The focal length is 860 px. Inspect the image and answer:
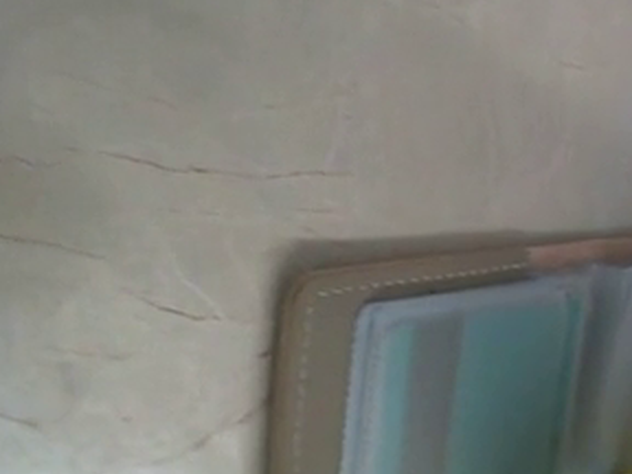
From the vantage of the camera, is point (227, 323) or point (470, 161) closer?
point (227, 323)

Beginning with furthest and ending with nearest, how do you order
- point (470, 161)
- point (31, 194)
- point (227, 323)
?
1. point (470, 161)
2. point (227, 323)
3. point (31, 194)

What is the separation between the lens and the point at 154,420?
0.14 meters

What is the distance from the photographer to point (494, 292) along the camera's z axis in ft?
0.56

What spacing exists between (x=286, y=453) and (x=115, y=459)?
0.03 meters

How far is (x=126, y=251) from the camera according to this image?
134 mm

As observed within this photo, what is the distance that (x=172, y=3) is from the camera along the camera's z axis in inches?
5.04

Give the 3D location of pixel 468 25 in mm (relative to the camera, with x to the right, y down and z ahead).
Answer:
(29, -40, 159)

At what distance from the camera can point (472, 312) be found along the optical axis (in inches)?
6.54

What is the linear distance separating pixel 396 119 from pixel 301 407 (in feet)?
0.18

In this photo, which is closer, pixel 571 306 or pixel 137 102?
pixel 137 102

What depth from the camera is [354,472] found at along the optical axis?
15.9 cm

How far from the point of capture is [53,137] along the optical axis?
0.407ft

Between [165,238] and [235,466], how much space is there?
0.04 m

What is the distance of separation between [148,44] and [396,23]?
0.149ft

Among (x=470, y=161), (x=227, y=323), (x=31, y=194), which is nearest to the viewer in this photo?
(x=31, y=194)

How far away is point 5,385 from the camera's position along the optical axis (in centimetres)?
12.9

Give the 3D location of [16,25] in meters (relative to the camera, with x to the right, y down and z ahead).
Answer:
(-0.039, -0.028, 0.118)

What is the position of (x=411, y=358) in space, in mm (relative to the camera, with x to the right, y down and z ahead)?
(18, 23, 160)

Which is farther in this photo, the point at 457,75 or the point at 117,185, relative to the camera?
the point at 457,75

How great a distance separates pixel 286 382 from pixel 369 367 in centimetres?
1.5

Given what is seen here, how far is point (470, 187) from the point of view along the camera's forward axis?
0.17 metres

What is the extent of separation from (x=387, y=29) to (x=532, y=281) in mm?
63
